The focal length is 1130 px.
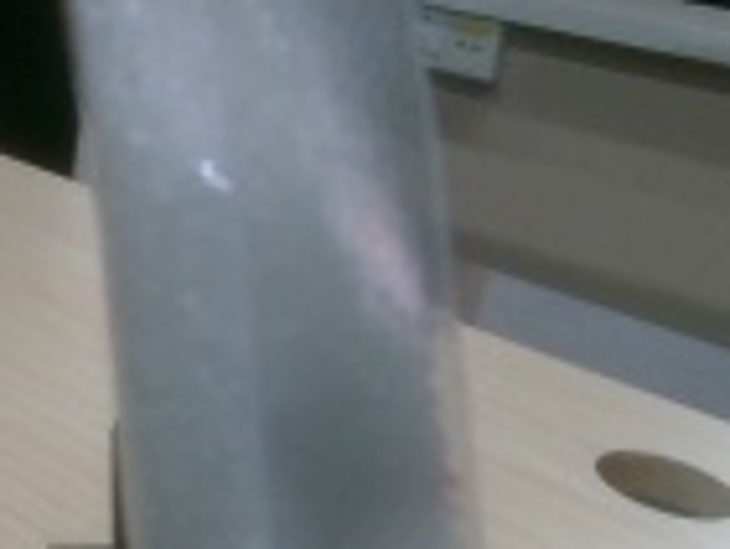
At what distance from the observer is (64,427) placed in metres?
0.368

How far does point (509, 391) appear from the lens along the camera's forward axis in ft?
1.531

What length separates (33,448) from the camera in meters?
0.351

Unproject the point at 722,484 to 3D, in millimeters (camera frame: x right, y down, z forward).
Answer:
(120, 74, 416)

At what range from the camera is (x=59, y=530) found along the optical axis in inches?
12.07

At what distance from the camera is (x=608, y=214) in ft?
3.623

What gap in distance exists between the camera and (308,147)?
0.210 ft

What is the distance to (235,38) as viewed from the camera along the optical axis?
0.208ft

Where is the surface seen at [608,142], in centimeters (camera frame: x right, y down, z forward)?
(20.8, -11.4, 109.3)

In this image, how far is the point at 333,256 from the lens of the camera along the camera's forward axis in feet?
0.209

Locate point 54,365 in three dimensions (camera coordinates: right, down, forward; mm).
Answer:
(-117, 33, 415)

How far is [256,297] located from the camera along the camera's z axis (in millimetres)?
62

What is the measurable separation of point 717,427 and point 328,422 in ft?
1.414
